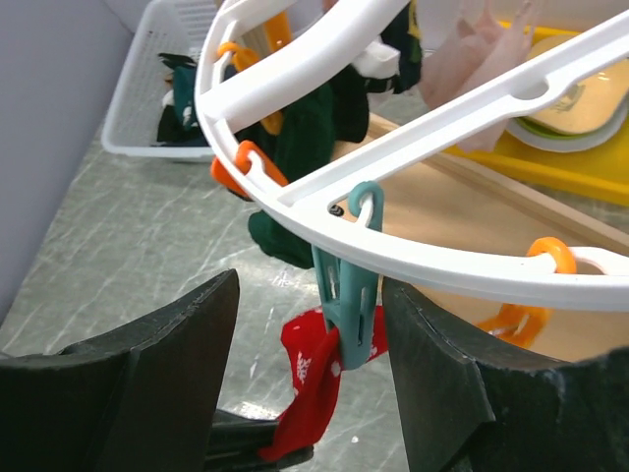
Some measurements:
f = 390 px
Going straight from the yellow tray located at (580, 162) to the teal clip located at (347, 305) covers 58.2 cm.
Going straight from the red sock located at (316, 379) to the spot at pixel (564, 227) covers 52.1 cm.
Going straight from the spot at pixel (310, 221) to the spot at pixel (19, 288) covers 86.1 cm.
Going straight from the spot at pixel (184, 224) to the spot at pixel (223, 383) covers 28.6 cm.
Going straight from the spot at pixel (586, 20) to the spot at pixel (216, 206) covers 65.9 cm.
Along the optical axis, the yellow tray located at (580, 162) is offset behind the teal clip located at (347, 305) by 42.2 cm.
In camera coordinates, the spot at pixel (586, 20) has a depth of 57.6 cm.
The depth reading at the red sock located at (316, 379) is 15.0 cm.
